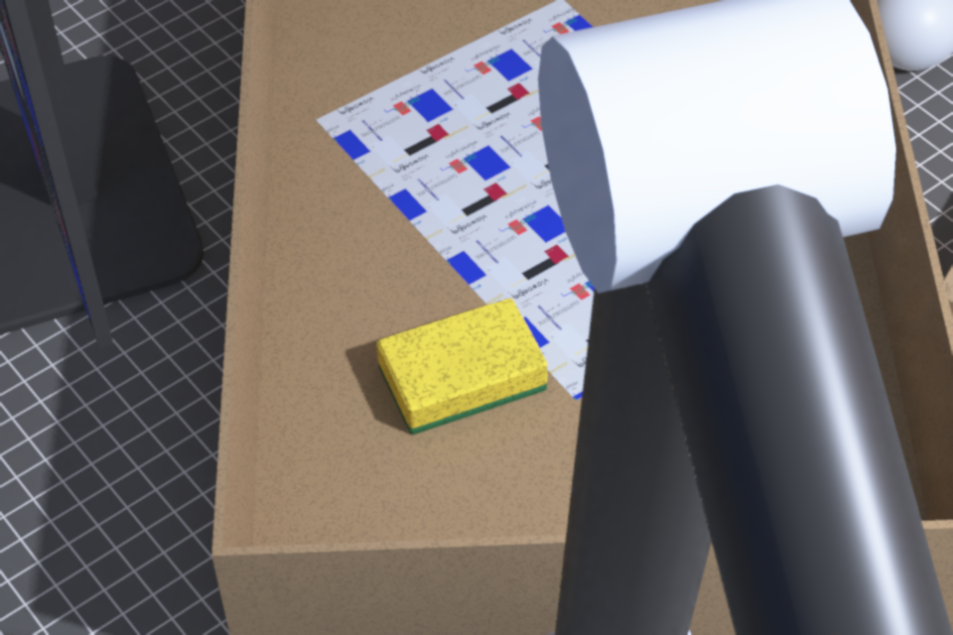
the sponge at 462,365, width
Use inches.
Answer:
about 2.4 inches
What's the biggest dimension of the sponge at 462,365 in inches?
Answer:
about 3.7 inches
